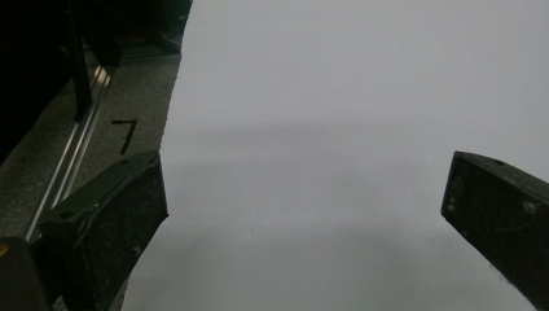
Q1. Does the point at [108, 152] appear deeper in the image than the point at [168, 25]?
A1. No.

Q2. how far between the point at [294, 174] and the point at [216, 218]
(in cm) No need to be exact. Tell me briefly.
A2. About 4 cm.

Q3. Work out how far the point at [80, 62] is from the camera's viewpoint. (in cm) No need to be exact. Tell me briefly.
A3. Maybe 103 cm.

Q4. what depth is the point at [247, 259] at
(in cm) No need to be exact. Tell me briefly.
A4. Depth: 12 cm.

